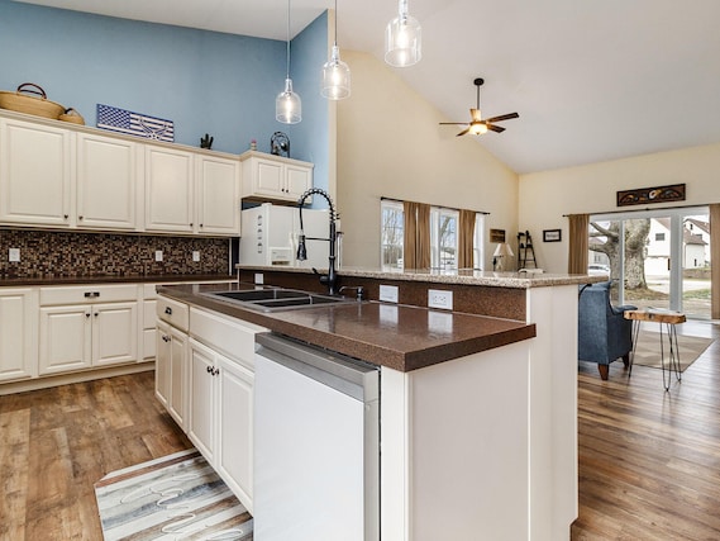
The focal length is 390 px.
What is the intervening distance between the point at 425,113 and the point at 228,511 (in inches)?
261

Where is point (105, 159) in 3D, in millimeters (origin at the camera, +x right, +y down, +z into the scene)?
(-2316, -1012, 3547)

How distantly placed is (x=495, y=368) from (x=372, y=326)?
14.8 inches

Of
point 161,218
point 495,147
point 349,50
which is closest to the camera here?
point 161,218

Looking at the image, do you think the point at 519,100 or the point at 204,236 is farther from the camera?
the point at 519,100

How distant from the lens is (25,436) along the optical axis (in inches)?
91.7

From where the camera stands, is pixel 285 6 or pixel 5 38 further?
pixel 285 6

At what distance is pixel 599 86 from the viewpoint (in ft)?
19.0

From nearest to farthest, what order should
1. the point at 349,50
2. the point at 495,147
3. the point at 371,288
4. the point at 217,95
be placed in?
the point at 371,288 < the point at 217,95 < the point at 349,50 < the point at 495,147

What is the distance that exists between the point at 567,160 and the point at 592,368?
5.61 meters

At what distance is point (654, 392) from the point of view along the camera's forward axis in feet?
10.5

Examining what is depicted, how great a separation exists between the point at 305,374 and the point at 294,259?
3.26 meters

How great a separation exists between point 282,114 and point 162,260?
2.29m

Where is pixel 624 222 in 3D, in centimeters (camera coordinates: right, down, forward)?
(525, -95, 791)

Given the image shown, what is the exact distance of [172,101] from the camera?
4.26 metres

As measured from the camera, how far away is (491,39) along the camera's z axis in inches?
207

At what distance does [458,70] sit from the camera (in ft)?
19.6

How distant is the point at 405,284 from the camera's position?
1732 mm

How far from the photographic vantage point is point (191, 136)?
4.40m

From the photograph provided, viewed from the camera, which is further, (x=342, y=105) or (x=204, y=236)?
(x=342, y=105)

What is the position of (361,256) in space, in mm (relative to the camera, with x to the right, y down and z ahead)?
(14, -210, 5962)

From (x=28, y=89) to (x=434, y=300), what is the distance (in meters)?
4.16

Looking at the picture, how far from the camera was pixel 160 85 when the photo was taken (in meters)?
4.17
